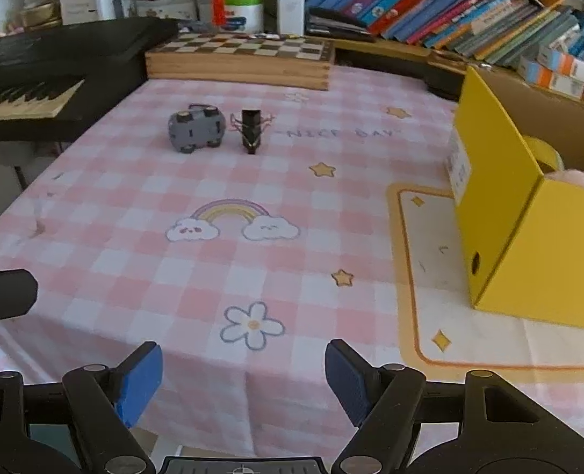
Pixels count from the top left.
Say the depth of the surface at (x=469, y=228). Reply in plain English.
The estimated depth of the surface at (x=469, y=228) from the camera is 0.312 metres.
nearer the camera? the surface at (x=566, y=375) or the surface at (x=102, y=418)
Reply in plain English.
In this photo, of the surface at (x=566, y=375) and the surface at (x=102, y=418), the one closer to the camera is the surface at (x=102, y=418).
For my depth test, please say which of the surface at (x=7, y=260) and the surface at (x=30, y=123) is the farther object. Reply in plain English.
Of the surface at (x=7, y=260) and the surface at (x=30, y=123), the more remote from the camera is the surface at (x=30, y=123).
In three-dimensional space, how far apart are the surface at (x=488, y=348) and the surface at (x=469, y=228)? Reply in plain English.
The surface at (x=488, y=348) and the surface at (x=469, y=228) sit about 0.105 metres from each other.
Figure out whether the surface at (x=399, y=112) or the surface at (x=488, y=348) is nearer the camera. Reply in plain English.
Out of the surface at (x=488, y=348) and the surface at (x=399, y=112), closest to the camera is the surface at (x=488, y=348).
How far off is the surface at (x=7, y=260) from the surface at (x=399, y=112)? Reply in plain English.
The real-world distance between the surface at (x=399, y=112) and the surface at (x=7, y=260) is approximately 0.498 metres.
